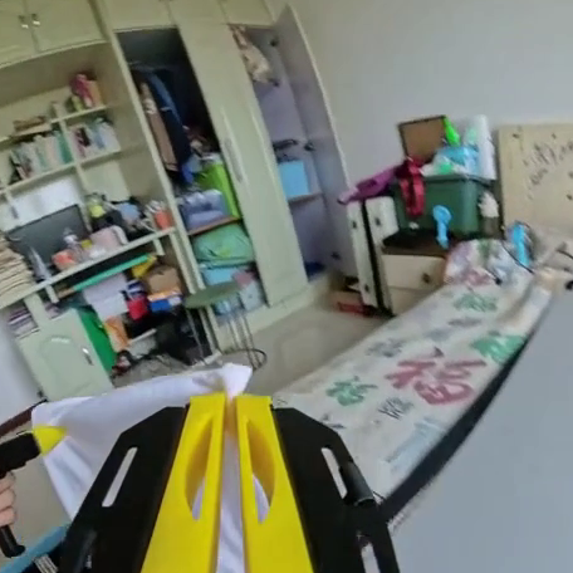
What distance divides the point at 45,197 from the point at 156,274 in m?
1.464

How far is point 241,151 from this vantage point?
3.670m

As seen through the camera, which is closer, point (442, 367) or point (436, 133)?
point (442, 367)

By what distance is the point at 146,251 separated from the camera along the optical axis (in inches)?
133.11

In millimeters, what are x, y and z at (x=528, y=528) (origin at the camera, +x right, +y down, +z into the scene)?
(626, 509, 626)

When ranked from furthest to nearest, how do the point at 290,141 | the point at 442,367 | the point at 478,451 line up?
the point at 290,141 → the point at 442,367 → the point at 478,451

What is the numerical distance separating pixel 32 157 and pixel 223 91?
2.001 meters

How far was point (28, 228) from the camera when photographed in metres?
2.958

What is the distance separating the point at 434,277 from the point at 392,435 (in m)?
2.024

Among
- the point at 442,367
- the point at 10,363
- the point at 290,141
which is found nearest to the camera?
the point at 442,367

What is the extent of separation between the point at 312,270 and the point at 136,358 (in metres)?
2.419

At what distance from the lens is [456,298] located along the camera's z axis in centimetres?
207.0

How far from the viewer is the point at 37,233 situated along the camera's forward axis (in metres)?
3.009

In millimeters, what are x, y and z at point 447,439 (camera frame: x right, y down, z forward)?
(532, 441, 1007)

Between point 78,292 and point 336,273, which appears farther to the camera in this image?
point 336,273

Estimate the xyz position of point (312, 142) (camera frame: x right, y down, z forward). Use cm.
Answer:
(33.5, -170.4, 419.5)

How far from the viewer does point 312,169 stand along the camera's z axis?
4.309 meters

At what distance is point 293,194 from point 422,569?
3956 millimetres

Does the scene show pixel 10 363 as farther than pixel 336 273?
No

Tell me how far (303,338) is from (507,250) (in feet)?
6.496

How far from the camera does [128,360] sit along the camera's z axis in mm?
3741

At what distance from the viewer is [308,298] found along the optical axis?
4342 mm

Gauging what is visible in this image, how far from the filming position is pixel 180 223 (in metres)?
3.374
